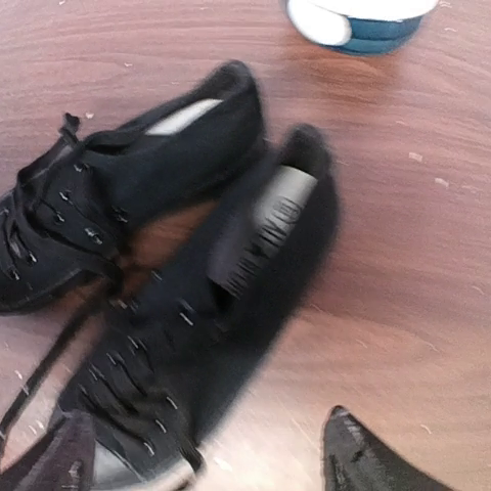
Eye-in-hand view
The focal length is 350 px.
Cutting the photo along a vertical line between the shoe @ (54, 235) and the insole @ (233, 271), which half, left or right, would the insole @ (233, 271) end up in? Right
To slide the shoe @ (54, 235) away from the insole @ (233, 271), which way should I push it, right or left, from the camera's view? Left
